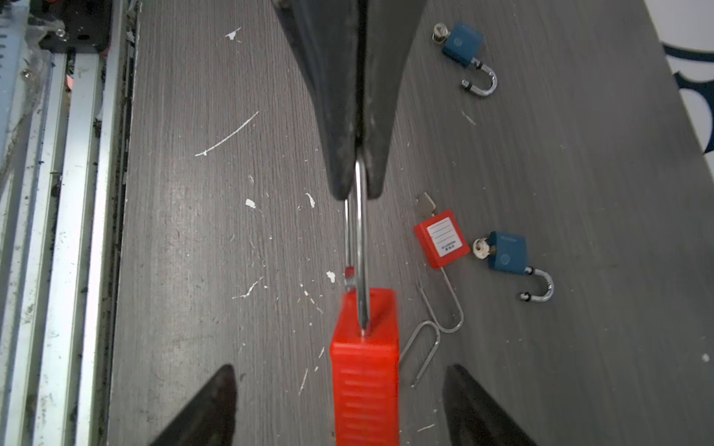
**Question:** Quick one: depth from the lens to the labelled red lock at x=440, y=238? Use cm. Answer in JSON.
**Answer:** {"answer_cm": 30.3}

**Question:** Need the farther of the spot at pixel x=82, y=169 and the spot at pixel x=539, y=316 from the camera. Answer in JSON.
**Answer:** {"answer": "spot at pixel x=539, y=316"}

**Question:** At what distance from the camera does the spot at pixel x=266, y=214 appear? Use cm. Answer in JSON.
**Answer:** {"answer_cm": 29.6}

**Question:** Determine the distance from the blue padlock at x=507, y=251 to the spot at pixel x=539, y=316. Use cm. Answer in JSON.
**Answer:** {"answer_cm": 7.4}

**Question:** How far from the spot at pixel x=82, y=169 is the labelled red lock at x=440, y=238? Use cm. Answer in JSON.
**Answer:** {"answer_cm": 35.2}

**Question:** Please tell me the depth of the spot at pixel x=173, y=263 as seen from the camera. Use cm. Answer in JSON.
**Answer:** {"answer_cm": 27.2}

